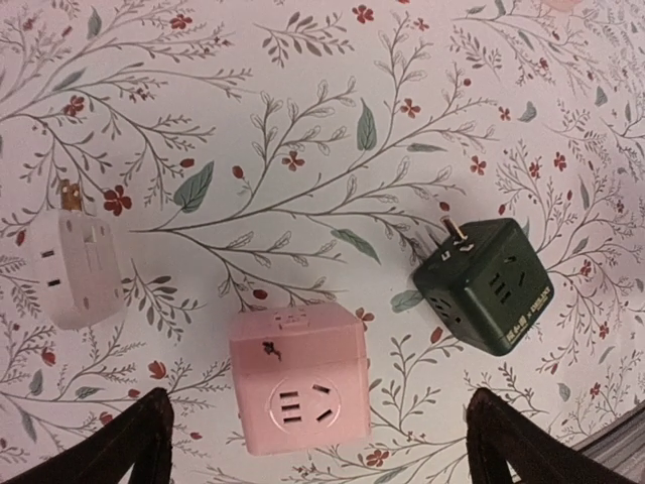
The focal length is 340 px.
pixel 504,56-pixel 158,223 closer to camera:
Pixel 158,223.
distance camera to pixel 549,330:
230 mm.
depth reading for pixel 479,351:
217 mm.
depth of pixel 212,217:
191 mm.
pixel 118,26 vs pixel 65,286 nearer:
Pixel 65,286.
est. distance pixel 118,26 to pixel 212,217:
157 mm.
